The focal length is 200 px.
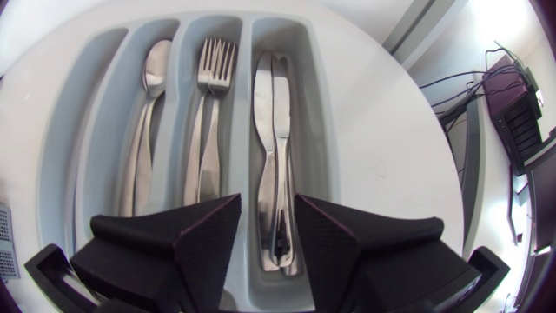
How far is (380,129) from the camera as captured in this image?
0.691ft

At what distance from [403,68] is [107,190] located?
1.517 feet

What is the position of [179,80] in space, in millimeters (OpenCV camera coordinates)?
(-82, -60, 159)

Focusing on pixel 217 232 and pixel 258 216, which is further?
pixel 258 216

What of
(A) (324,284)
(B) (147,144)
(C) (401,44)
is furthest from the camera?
(C) (401,44)

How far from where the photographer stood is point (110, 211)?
0.433 feet

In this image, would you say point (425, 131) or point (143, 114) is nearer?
point (143, 114)

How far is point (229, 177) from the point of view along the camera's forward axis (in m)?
0.147

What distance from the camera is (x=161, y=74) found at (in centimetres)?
17.8

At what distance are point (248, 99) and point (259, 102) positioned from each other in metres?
0.014

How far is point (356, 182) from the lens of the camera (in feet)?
0.602

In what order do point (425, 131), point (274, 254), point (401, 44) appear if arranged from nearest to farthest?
1. point (274, 254)
2. point (425, 131)
3. point (401, 44)

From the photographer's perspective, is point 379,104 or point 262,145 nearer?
point 262,145

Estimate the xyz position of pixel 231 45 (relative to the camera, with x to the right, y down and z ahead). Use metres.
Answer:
(-0.042, -0.111, 0.195)

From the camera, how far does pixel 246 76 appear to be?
0.161 meters

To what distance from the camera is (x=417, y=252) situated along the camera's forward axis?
1.68 inches

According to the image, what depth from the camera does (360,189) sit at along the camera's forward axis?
0.594 ft

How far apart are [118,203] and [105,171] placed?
0.032 m

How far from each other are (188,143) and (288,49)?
0.466 feet

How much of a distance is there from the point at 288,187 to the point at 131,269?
131 mm

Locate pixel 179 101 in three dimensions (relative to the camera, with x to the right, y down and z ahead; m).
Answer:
(-0.081, -0.041, 0.161)

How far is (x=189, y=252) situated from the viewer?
0.197 ft

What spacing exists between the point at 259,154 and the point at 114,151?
0.463ft
